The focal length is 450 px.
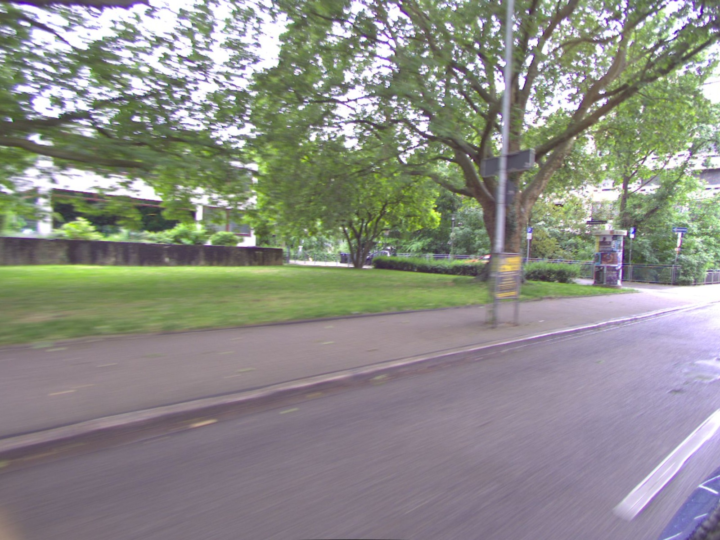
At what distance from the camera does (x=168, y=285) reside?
13.8 metres

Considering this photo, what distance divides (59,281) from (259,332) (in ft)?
31.7

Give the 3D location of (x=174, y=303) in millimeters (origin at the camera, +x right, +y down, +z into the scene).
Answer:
(-3892, 670, 9329)

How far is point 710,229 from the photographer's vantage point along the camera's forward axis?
3348 centimetres

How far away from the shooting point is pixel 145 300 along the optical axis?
9850 mm

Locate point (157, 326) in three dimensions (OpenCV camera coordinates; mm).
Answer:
(-3243, 877, 7102)

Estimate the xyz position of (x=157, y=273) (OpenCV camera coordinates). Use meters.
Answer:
(-8.13, 0.13, 17.78)

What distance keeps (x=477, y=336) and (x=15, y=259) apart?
70.6ft

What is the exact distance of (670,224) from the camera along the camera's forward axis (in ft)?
102

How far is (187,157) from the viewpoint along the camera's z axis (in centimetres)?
1029

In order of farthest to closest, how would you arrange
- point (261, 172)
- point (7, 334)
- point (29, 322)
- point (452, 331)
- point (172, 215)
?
point (172, 215) > point (261, 172) > point (452, 331) > point (29, 322) > point (7, 334)

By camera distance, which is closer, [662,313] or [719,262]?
[662,313]

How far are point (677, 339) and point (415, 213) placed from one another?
2499 cm

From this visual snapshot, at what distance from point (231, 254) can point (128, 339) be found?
75.2 ft

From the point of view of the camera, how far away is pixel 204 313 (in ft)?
26.9

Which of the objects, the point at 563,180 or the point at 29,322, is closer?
the point at 29,322

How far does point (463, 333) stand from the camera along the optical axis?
326 inches

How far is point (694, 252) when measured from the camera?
28910 mm

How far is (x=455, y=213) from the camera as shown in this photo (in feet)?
131

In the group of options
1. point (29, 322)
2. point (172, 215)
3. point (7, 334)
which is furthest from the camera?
point (172, 215)

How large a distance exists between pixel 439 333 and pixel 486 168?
4.31 metres

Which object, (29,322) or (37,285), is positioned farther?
(37,285)

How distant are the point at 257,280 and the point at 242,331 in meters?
9.21
